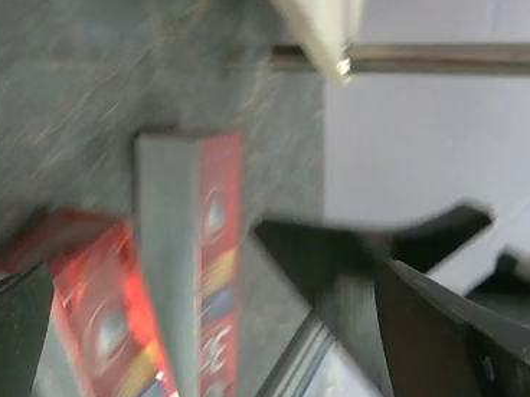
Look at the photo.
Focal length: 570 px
the red carton at [102, 318] offset left or right of the gripper:
Left 50mm
the red carton at [102, 318] offset from fingertips along pointing direction:
42mm
